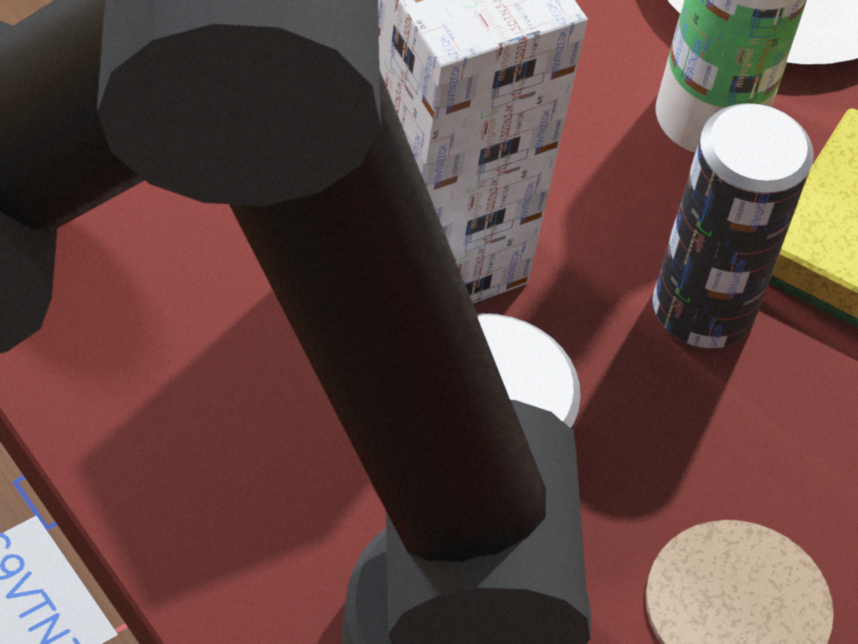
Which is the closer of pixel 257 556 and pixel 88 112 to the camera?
pixel 88 112

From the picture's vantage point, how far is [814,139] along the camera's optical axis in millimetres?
1270

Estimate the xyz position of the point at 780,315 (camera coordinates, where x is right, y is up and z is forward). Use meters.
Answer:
(0.179, 0.003, 1.199)

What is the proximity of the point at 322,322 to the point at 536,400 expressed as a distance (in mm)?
313

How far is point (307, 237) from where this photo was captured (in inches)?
30.27

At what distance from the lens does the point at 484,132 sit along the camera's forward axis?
41.97 inches

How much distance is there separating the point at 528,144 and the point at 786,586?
240 mm

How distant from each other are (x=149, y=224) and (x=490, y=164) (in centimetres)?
20.1

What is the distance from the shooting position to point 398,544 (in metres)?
0.97

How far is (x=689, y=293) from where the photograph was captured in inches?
45.20

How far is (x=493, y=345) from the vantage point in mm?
1127

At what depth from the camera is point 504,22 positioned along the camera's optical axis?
1.03 meters

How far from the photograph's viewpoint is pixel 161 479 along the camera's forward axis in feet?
3.63

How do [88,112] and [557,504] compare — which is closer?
[88,112]

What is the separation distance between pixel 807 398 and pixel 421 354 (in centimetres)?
38.7

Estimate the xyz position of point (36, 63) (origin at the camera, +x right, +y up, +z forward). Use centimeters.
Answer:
(-12.3, 8.1, 73.6)

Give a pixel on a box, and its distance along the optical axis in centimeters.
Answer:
[484, 119], 105.7 centimeters

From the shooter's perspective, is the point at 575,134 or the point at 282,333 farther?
the point at 575,134
